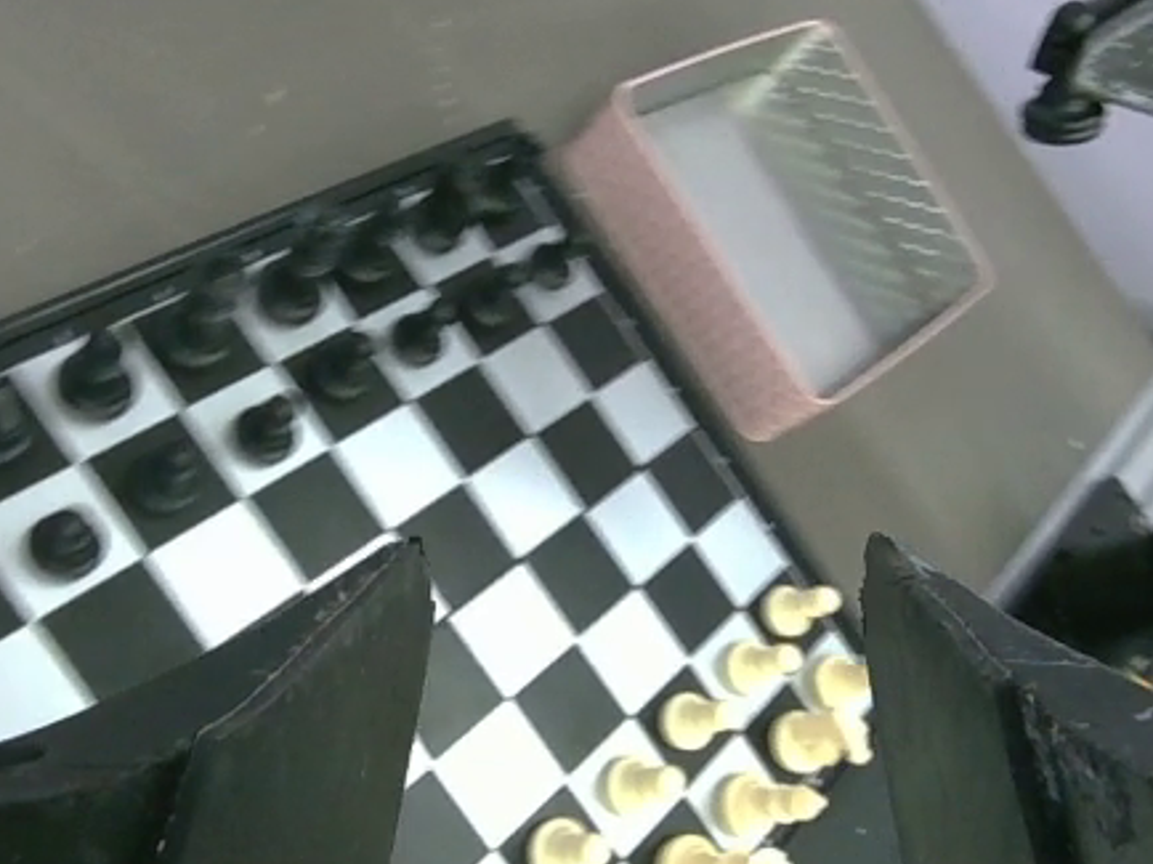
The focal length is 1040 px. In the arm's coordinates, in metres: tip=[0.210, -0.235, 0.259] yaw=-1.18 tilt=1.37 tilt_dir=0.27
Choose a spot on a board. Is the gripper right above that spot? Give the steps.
Board: pixel (583, 517)
Going straight down, the gripper lands at: (268, 778)
Error right in the image ~ 0.098 m
Error up in the image ~ 0.104 m
Image right, in the arm's axes = (cos(yaw), sin(yaw)) = (cos(-1.18), sin(-1.18)) = (0.381, -0.925)
Image up, in the arm's axes = (-sin(yaw), cos(yaw)) = (0.925, 0.381)
Move = error right * image right + error up * image up = 0.098 * (0.381, -0.925) + 0.104 * (0.925, 0.381) = (0.134, -0.051) m
Goal = tip + move = (0.210, -0.235) + (0.134, -0.051) = (0.344, -0.286) m
Distance to move = sqrt(0.134**2 + (-0.051)**2) = 0.143 m
Lined up (within 0.02 m)? 0.143 >= 0.02, so no
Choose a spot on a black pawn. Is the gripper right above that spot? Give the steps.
Black pawn: pixel (65, 538)
Going straight down, the gripper lands at: (268, 778)
Error right in the image ~ -0.075 m
Error up in the image ~ 0.056 m
Image right, in the arm's axes = (cos(yaw), sin(yaw)) = (cos(-1.18), sin(-1.18)) = (0.381, -0.925)
Image up, in the arm's axes = (-sin(yaw), cos(yaw)) = (0.925, 0.381)
Move = error right * image right + error up * image up = -0.075 * (0.381, -0.925) + 0.056 * (0.925, 0.381) = (0.023, 0.091) m
Goal = tip + move = (0.210, -0.235) + (0.023, 0.091) = (0.233, -0.144) m
Distance to move = sqrt(0.023**2 + 0.091**2) = 0.094 m
Lined up (within 0.02 m)? 0.094 >= 0.02, so no
